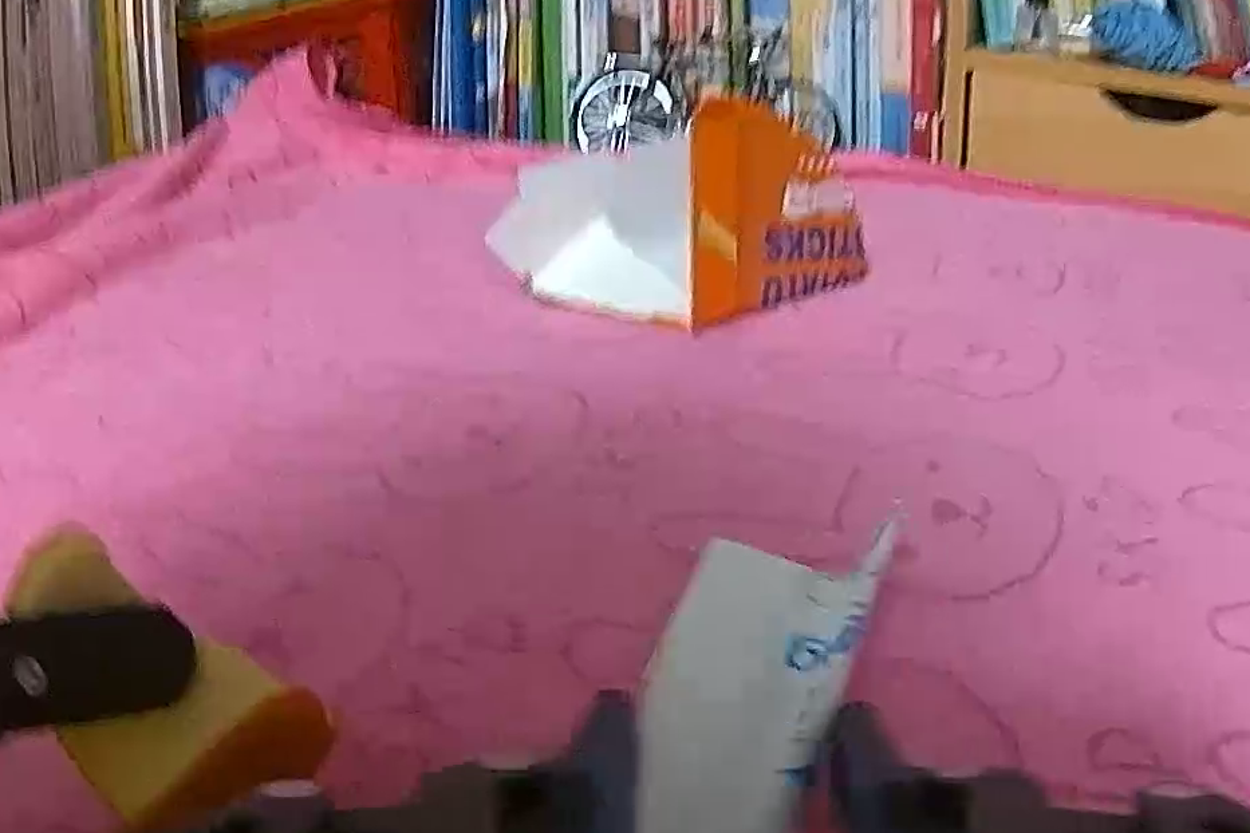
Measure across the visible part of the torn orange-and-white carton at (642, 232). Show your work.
True size ≈ 13.8 cm
Edges: (513, 271), (838, 173)
Size in the image = √((838 − 513)² + (271 − 173)²) = 339 px
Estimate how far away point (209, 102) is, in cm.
67.9
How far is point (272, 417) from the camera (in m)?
0.31
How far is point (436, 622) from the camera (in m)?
0.22
